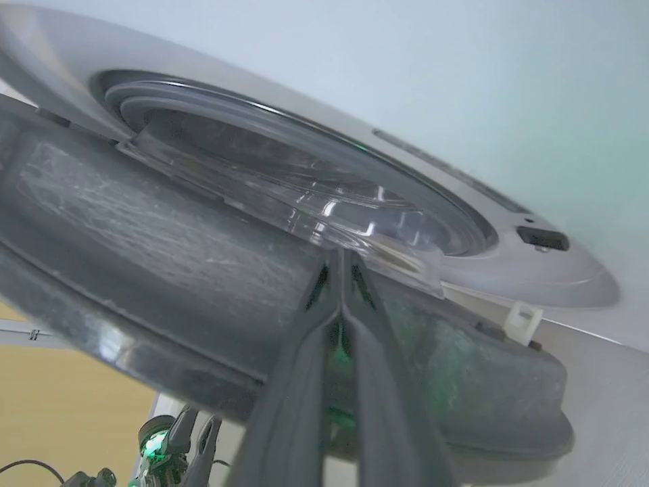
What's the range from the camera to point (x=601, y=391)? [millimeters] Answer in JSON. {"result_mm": 478}
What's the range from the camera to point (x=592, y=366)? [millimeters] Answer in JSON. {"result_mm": 492}
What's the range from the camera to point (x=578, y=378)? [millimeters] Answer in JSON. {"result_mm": 500}
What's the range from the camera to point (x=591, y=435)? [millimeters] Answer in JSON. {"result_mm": 470}
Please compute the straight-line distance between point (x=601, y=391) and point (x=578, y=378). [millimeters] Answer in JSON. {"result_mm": 32}
